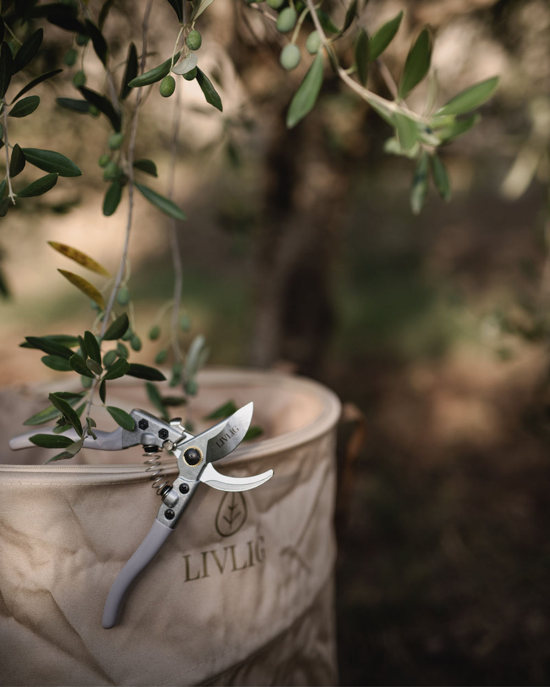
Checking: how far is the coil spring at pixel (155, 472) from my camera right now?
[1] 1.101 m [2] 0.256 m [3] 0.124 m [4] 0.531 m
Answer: [4]
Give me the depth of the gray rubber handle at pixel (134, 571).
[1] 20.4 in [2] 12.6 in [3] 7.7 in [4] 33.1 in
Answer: [1]
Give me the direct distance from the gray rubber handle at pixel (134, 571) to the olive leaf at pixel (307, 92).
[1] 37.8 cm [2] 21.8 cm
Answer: [1]
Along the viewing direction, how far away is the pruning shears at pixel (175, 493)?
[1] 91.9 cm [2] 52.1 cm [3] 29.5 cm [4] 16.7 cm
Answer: [2]
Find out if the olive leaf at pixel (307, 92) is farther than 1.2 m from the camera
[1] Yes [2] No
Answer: [2]
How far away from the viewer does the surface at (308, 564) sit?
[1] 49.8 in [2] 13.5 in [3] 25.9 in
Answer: [3]
